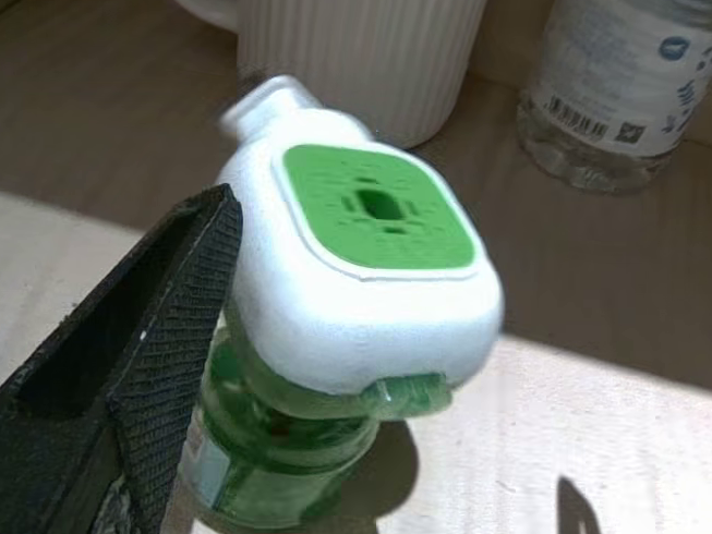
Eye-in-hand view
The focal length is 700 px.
the spot at pixel (605, 302) camera depth (cm) ... 23.8
distance from the spot at pixel (605, 302) to the spot at pixel (167, 17) (cm) ... 24.5
distance from camera to the spot at pixel (422, 227) (cm) ... 13.4
camera range to the spot at pixel (690, 77) (cm) ... 25.5
